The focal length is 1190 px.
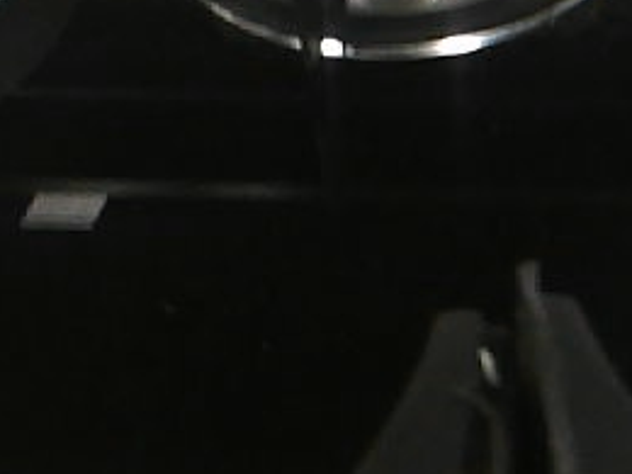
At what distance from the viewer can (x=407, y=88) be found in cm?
37.7

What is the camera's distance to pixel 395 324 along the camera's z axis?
1.066 ft

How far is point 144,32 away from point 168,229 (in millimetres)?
85

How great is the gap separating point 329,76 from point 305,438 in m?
0.125

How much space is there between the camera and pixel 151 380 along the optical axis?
32.7 cm

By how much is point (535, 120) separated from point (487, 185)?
0.030 metres

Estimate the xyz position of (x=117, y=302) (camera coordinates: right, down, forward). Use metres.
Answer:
(-0.053, 0.017, 0.343)

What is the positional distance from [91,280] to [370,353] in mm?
83

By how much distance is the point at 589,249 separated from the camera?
0.331 m

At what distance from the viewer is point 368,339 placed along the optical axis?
324 millimetres

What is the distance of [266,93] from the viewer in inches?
15.09

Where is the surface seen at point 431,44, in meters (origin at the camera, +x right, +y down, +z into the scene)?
(0.036, -0.061, 0.381)

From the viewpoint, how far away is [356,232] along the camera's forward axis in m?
0.346

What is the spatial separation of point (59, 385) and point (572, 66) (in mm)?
177

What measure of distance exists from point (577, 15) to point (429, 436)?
32.1cm

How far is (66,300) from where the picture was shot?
1.134 feet

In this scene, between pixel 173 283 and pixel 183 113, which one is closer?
pixel 173 283

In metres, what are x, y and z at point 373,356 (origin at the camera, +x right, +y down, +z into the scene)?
(0.015, 0.031, 0.320)

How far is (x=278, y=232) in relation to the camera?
1.146ft
